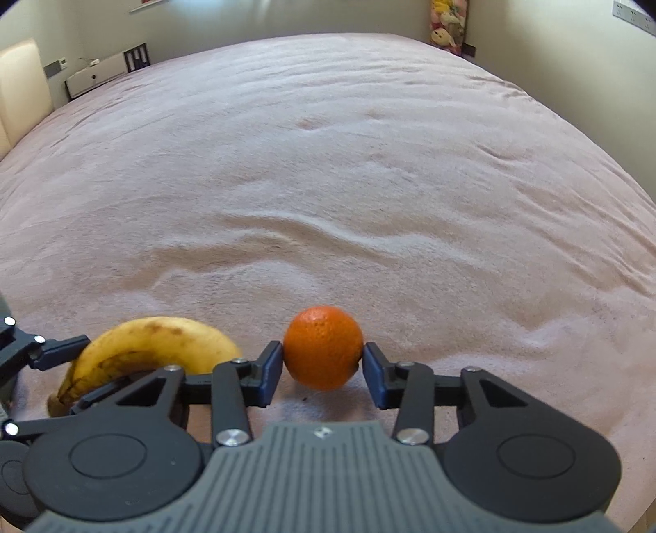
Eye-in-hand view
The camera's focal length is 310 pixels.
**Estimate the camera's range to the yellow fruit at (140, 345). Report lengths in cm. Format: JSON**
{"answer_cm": 17}

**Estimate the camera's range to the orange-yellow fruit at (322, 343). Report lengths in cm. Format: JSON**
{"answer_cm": 13}

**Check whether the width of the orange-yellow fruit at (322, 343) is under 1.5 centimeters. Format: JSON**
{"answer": false}

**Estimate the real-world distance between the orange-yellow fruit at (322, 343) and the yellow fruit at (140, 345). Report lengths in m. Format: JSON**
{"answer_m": 0.13}

